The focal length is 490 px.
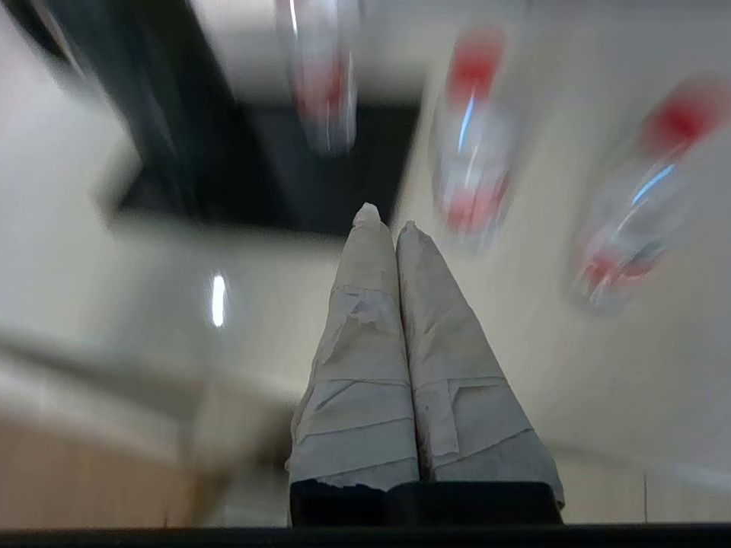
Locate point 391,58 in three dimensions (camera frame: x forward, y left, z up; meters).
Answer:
(0.632, -0.032, 0.278)

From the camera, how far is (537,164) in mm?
524

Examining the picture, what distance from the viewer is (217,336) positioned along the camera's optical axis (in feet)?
1.546

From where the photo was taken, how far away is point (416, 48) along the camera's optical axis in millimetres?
634

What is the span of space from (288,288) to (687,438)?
0.359 meters

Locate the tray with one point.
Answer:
(319, 176)

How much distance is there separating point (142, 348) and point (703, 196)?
0.565 m

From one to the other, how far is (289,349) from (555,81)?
0.435 metres

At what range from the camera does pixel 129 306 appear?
49.7 centimetres

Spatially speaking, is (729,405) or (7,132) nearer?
(729,405)

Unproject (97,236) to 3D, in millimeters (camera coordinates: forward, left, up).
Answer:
(549, 306, 43)

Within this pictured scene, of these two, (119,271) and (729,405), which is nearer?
(729,405)

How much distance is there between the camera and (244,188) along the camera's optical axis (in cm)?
55.5

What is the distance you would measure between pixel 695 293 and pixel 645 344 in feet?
0.229

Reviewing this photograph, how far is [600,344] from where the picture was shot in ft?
1.383

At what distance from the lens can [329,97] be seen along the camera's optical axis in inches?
21.45

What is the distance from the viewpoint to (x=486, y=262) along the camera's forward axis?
18.65 inches

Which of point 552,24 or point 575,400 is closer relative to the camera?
point 575,400
